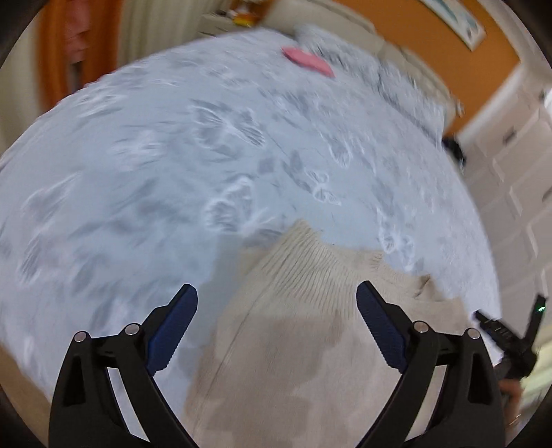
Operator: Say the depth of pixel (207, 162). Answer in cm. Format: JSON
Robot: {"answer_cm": 24.7}
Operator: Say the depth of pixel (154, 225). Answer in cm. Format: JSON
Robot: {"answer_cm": 18.5}
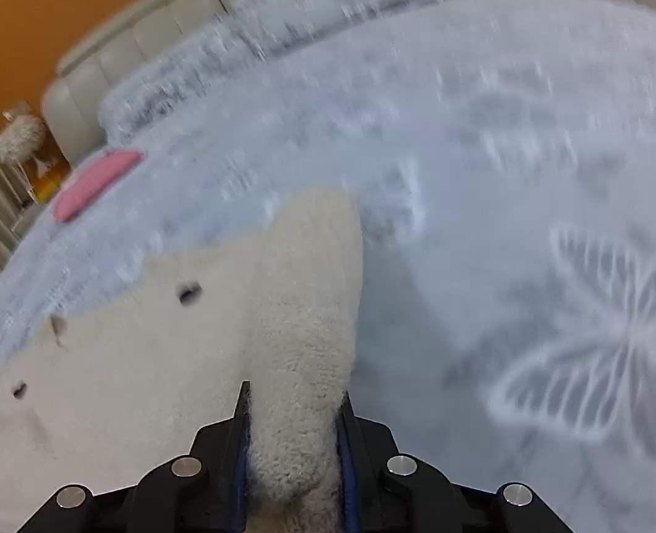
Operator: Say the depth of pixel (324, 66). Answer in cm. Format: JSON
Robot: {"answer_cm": 67.6}
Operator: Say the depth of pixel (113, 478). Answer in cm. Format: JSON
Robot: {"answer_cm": 17.0}
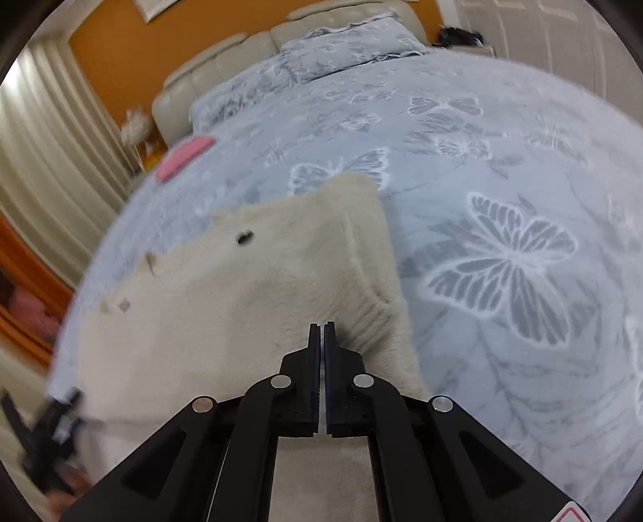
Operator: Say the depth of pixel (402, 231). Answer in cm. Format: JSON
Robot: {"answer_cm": 21.6}
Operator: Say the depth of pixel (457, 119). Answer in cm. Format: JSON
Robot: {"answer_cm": 32.2}
